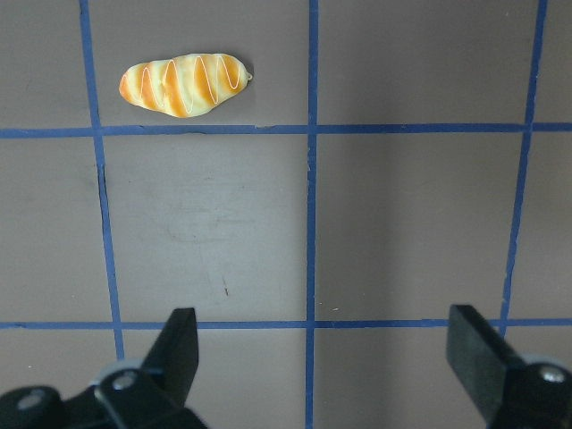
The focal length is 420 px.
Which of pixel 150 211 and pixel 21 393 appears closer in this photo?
pixel 21 393

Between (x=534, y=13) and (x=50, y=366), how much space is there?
0.701 m

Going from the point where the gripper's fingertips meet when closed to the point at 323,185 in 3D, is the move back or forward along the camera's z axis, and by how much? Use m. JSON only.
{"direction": "forward", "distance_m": 0.319}

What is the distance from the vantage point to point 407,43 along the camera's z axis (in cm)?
44.1

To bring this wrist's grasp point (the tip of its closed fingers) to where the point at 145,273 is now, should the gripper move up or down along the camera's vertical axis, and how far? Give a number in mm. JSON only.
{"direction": "down", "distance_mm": 35}

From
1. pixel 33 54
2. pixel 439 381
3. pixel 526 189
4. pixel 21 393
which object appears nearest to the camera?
pixel 21 393

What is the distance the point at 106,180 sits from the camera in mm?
475

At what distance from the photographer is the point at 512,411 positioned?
0.083m

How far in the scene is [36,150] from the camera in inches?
18.37

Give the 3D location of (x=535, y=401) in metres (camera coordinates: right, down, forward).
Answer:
(0.053, 0.041, 0.090)

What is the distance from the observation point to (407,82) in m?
0.451

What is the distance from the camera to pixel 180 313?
135 millimetres

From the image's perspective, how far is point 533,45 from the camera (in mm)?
441

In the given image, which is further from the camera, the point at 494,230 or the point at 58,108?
the point at 494,230

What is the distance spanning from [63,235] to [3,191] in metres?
0.082

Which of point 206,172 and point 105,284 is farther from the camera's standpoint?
point 105,284

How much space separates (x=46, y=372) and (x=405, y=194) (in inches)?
19.80

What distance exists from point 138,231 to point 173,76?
0.609ft

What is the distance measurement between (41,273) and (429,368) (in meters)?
0.496

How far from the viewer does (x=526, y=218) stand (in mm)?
488

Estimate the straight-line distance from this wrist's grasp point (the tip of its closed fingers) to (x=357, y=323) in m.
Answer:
0.380

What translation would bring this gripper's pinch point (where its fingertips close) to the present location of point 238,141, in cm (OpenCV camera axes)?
(-7.3, -11.8, 30.6)

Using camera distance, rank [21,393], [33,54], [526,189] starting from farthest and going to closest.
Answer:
[526,189]
[33,54]
[21,393]

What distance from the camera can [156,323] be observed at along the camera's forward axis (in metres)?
0.519

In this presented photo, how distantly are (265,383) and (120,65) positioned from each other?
0.418 metres

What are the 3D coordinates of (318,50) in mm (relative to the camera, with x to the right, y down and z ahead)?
(27, -172, 443)

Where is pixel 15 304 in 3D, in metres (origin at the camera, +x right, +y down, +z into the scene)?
(-0.342, 0.112, 0.512)
